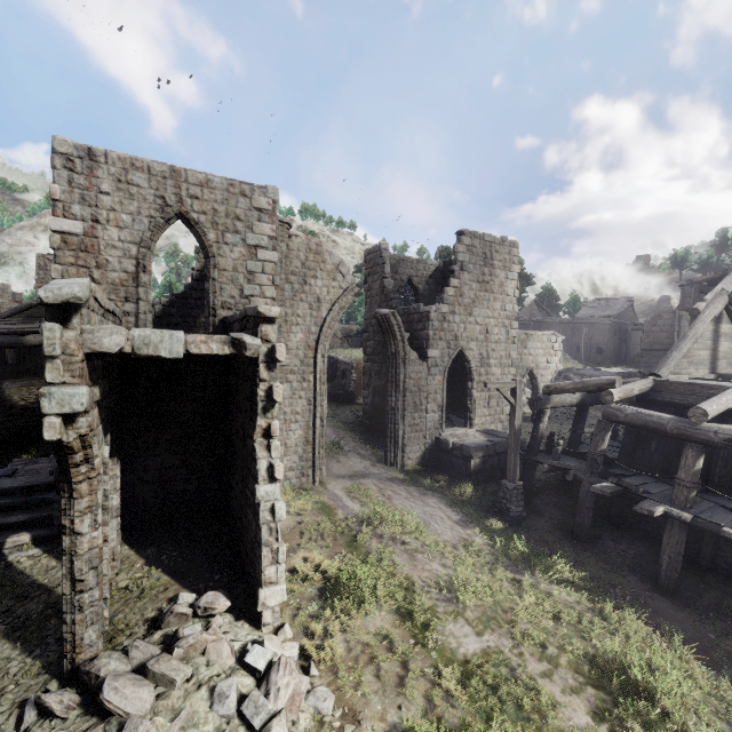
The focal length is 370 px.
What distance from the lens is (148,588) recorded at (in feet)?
27.8

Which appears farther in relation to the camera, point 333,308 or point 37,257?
point 37,257

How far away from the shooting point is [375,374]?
2050cm

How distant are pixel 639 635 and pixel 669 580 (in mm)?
2541

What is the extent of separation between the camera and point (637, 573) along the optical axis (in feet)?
33.0

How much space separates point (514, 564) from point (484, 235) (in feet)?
47.5

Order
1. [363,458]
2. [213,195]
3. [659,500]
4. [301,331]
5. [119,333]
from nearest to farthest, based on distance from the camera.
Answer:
[119,333], [659,500], [213,195], [301,331], [363,458]

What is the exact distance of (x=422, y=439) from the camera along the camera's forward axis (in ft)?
54.8

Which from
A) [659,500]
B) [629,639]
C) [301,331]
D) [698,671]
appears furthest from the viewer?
[301,331]

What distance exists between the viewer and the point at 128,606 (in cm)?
800

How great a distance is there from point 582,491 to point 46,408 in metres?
13.3

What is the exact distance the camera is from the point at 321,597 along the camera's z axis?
27.9 feet

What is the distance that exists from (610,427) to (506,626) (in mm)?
6604

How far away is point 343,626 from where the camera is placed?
7.67 m

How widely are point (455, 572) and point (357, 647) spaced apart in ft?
11.2

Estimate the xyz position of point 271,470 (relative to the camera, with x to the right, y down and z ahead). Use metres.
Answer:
(-2.02, 2.25, 7.85)

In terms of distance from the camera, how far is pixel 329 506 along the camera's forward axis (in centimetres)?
1247

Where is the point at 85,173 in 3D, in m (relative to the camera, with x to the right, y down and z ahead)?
(-7.65, -5.25, 9.98)

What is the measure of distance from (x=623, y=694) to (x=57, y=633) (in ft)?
35.6

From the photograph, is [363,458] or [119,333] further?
[363,458]

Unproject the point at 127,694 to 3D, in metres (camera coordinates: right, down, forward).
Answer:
(-3.61, 4.97, 5.54)

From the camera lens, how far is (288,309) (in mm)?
13289

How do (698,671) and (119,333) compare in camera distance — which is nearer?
(119,333)
